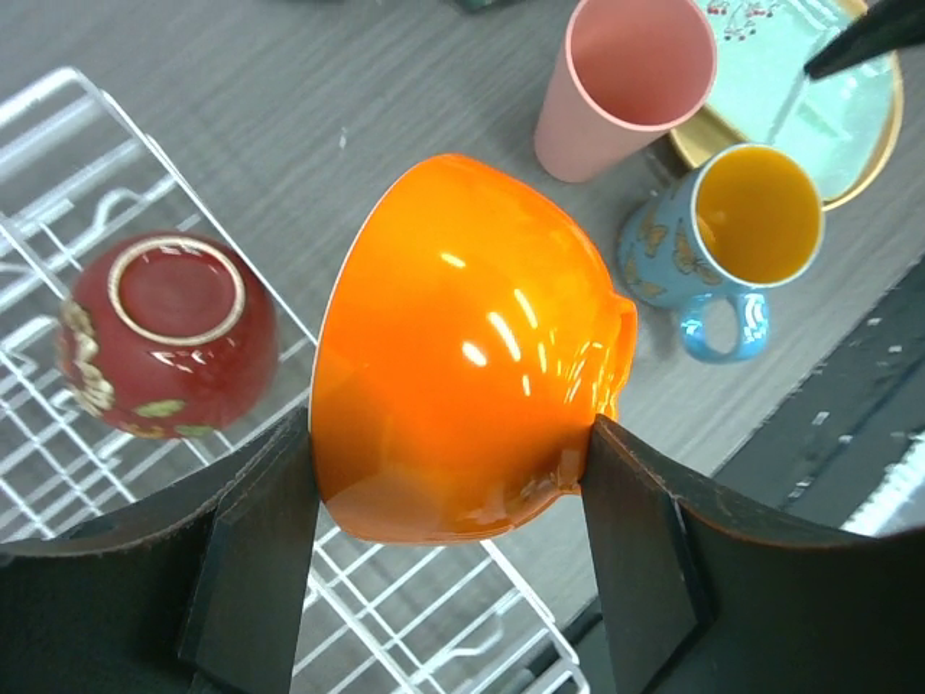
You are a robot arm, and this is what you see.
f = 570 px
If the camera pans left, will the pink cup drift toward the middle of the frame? no
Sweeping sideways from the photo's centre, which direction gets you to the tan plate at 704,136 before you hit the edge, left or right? right
